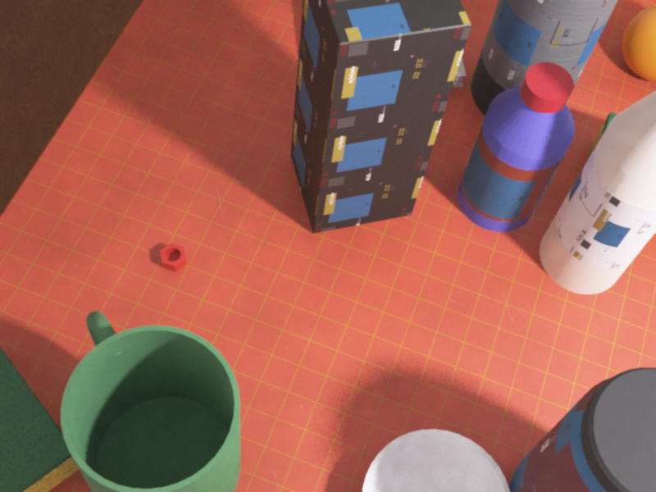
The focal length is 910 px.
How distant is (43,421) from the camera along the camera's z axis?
532 mm

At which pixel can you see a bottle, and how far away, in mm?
(518, 150), 579 mm

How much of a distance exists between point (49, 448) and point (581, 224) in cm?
35.4

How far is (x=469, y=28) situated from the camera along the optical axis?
19.32 inches

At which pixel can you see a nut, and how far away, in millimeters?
[171,250], 627 millimeters

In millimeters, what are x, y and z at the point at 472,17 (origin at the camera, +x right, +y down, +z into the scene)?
(121, -191, 762)

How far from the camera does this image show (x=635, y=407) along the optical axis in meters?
0.45

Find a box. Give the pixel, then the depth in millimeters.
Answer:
(371,103), 528 millimeters

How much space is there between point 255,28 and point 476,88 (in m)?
0.18

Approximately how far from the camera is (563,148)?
58.3 centimetres

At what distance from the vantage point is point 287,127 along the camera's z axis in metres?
0.69

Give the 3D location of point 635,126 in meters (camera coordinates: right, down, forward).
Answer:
(0.174, -0.068, 0.515)

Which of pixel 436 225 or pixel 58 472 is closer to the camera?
pixel 58 472

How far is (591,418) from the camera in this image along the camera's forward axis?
0.44 metres

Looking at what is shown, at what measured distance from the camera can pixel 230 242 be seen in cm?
63.9

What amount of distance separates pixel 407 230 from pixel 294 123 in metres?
0.11

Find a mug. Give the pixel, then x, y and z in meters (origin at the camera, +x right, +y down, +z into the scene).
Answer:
(152, 412), at (-0.110, 0.104, 0.571)

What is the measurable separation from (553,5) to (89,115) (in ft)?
1.12

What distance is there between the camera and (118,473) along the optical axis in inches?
21.67

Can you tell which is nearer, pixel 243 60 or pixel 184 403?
pixel 184 403

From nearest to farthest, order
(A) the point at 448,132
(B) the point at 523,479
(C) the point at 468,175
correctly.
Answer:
(B) the point at 523,479 < (C) the point at 468,175 < (A) the point at 448,132
